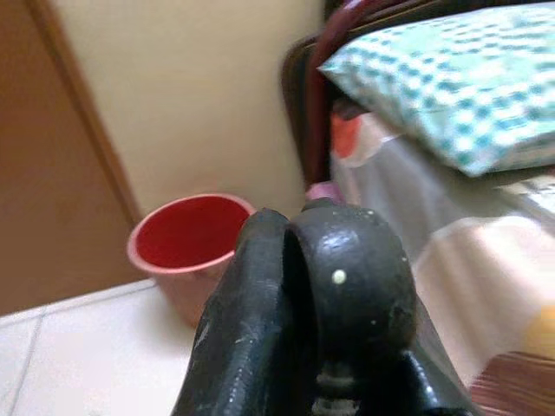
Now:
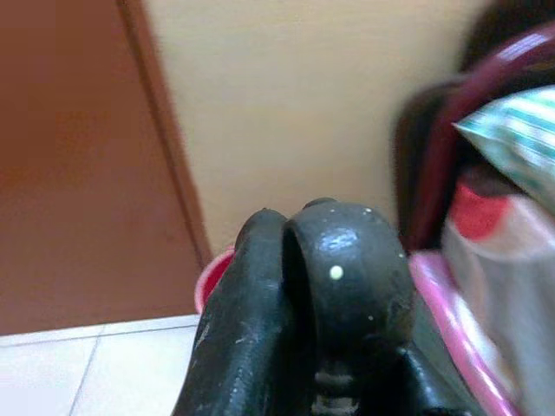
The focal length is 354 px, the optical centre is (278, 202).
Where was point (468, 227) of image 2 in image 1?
[340, 148]
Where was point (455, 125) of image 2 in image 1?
[318, 68]
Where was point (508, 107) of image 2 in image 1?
[349, 47]
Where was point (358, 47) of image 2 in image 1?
[238, 12]
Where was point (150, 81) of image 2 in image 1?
[57, 53]
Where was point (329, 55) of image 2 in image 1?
[215, 21]
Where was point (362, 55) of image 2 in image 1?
[242, 19]
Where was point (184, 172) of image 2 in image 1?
[103, 138]
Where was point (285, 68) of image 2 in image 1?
[180, 34]
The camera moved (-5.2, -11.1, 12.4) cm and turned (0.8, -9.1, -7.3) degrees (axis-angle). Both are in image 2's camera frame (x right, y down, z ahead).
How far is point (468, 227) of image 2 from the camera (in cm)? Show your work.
Match in image 1: (340, 148)
Lens distortion: small
With the camera's turn undone = (340, 148) rotated by (-0.8, 9.1, 7.3) degrees = (406, 163)
Parallax in y = 163 − 227 = -64 px
Pixels from centre = 163 − 202 = -39 px
Depth = (focal length × move down − pixels from centre × move ahead) / parallax = (354 × (-11.1) − (-39) × 12.4) / (-64) = (-3929.4 − (-483.6)) / (-64) = -3445.8 / (-64) = 53.8 cm
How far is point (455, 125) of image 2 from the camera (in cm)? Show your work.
Match in image 1: (318, 68)
Lens distortion: small
With the camera's turn undone = (318, 68) rotated by (-0.8, 9.1, 7.3) degrees = (393, 79)
Parallax in x = 393 − 455 = -62 px
Pixels from centre = 393 − 278 = 115 px
Depth = (focal length × move right − pixels from centre × move ahead) / parallax = (354 × (-5.2) − 115 × 12.4) / (-62) = (-1840.8 − 1426) / (-62) = -3266.8 / (-62) = 52.7 cm
